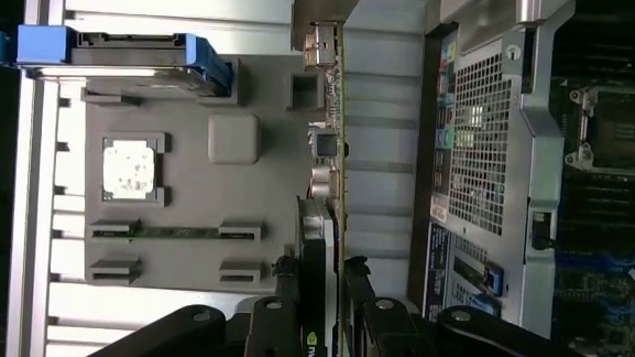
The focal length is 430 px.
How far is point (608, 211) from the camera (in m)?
0.375
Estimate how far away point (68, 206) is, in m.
0.394
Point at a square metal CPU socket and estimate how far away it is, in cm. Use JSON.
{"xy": [132, 154], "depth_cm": 37.1}
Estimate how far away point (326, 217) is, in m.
0.149
